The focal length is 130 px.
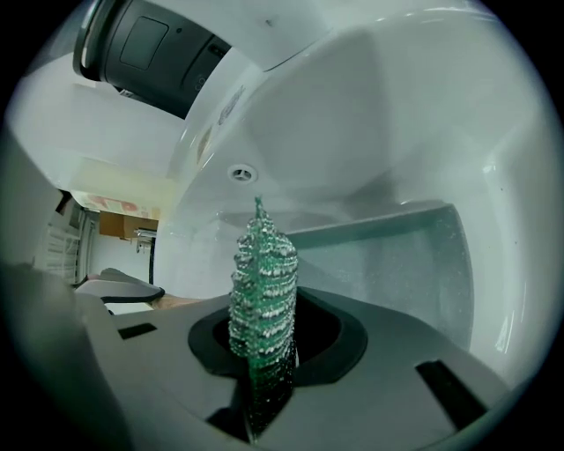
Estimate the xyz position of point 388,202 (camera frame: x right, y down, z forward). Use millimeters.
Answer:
(108, -20, 115)

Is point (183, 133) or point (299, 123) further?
point (183, 133)

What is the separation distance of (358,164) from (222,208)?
0.526 ft

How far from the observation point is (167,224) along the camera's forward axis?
0.783 ft

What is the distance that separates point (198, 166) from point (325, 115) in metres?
0.122

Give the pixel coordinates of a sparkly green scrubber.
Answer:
[262,286]

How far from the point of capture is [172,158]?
0.172 meters

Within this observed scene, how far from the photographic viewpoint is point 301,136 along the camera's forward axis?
0.076 meters

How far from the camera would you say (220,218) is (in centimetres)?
19.1

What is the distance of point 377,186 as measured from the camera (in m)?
0.106

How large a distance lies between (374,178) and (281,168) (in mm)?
81

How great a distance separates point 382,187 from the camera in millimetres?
106

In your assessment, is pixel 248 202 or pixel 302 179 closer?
pixel 302 179

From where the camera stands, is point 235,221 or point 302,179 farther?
point 235,221

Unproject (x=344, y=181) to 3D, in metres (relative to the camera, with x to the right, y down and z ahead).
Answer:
(0.054, -0.035, 0.110)

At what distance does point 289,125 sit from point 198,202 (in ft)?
0.484

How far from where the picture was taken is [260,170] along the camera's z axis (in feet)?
0.349

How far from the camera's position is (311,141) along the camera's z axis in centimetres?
7.8
